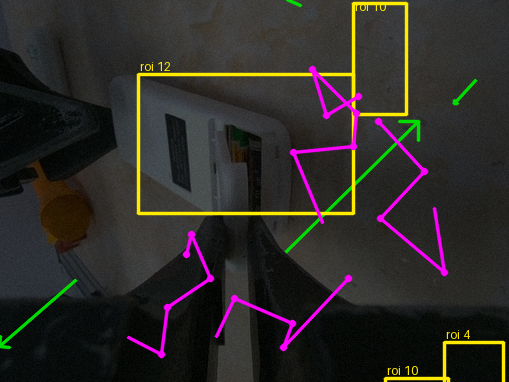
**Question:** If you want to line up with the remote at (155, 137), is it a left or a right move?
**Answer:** left

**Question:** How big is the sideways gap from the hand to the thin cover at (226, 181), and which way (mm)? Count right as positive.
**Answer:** -3

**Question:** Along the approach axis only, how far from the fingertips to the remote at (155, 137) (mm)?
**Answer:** 63

